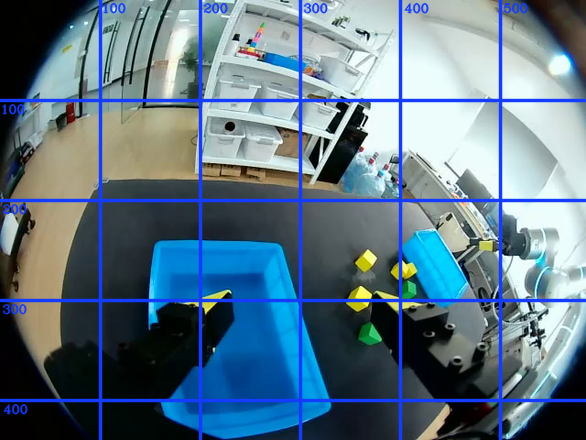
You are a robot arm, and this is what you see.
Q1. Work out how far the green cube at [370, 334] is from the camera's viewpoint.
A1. 26.0 centimetres

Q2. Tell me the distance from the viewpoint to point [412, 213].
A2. 73.1 centimetres

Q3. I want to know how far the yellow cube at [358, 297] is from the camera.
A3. 30.2 centimetres

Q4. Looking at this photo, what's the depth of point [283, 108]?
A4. 125.0 centimetres

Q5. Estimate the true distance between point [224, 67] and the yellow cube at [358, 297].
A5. 184.3 centimetres

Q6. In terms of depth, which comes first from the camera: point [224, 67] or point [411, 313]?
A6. point [411, 313]

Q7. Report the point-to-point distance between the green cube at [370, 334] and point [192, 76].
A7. 325.7 centimetres

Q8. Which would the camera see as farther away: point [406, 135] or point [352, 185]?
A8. point [406, 135]

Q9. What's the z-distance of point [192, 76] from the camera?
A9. 182.8 centimetres

